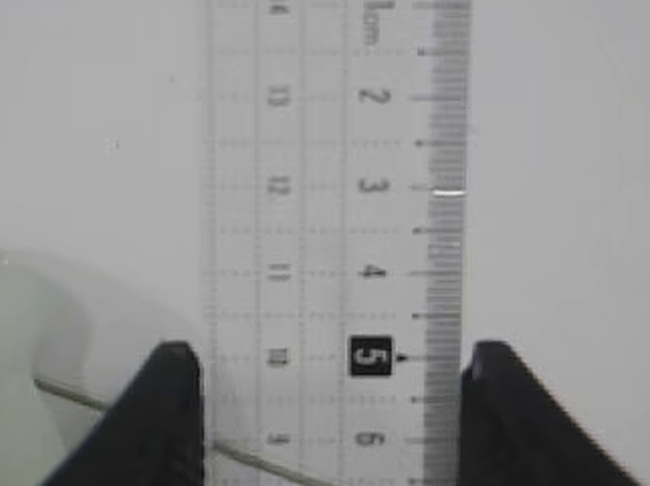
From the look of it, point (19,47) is 0.465 meters from the camera.
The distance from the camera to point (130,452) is 0.093 meters.
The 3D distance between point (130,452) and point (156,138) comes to 0.330 meters.
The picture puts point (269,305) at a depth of 0.120 meters.
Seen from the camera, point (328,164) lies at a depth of 0.117 meters.
